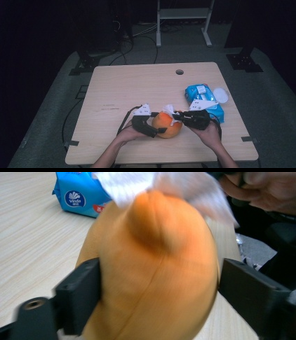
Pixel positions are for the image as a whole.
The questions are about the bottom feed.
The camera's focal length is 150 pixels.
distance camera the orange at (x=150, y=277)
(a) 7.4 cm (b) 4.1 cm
(a)
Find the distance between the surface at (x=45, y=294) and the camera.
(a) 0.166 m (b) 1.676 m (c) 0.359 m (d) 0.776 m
(a)
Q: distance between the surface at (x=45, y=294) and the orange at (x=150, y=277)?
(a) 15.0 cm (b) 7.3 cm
(a)
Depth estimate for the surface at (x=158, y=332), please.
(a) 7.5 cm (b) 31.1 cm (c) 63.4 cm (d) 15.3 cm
(a)
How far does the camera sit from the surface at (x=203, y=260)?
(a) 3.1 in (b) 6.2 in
(a)
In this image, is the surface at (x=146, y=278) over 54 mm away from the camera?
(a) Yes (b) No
(a)
